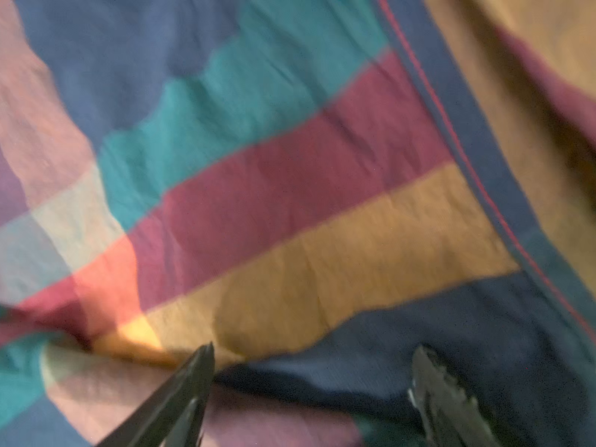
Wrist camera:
Of the point at column 273, row 392 and the point at column 475, row 127, the lower depth value goes to the point at column 475, row 127.
Relative to the camera, the point at column 120, row 312 sits at a depth of 11.8 centimeters.
From the lens, the point at column 340, row 176 is about 9.3 centimeters away.
For the point at column 85, row 221 versus the point at column 418, row 154, closer to the camera is the point at column 418, row 154.
